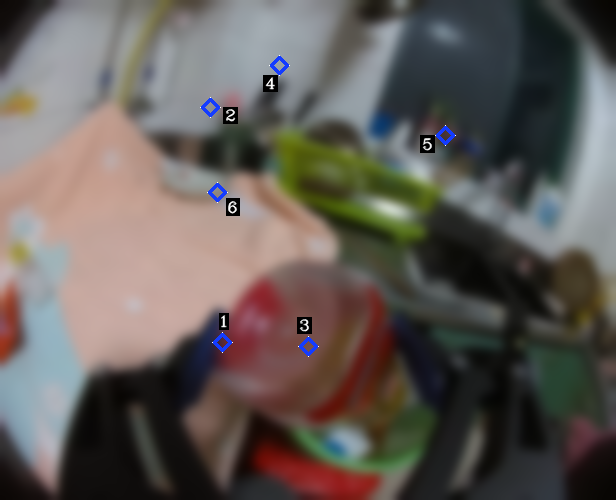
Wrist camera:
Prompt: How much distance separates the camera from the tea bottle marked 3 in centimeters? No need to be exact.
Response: 9 cm

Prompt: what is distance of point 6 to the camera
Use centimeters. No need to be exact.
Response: 50 cm

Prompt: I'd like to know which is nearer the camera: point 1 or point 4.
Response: point 1

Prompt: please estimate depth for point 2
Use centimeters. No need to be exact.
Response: 57 cm

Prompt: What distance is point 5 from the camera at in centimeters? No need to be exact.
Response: 71 cm

